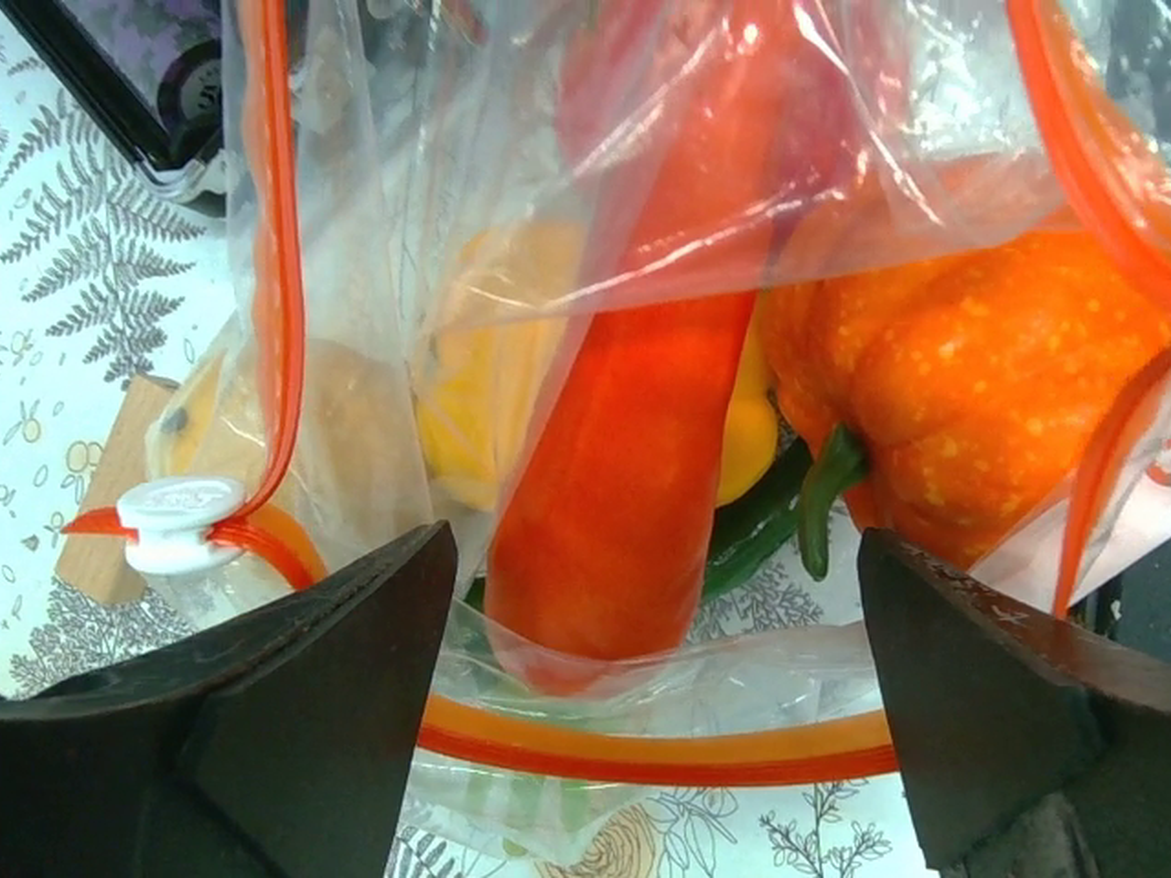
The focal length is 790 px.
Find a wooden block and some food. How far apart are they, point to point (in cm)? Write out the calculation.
Wooden block: at (92, 566), depth ~ 26.2 cm
Food: at (965, 355), depth ~ 12.3 cm
Difference in the image plane ~ 24.5 cm
Depth difference = 26.2 - 12.3 = 13.9 cm
Straight-line distance = sqrt(difference in the image plane**2 + depth difference**2) = sqrt(24.5**2 + 13.9**2) = 28.2 cm
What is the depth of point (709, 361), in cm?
13.9
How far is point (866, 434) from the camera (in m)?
0.14
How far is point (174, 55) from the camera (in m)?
0.22
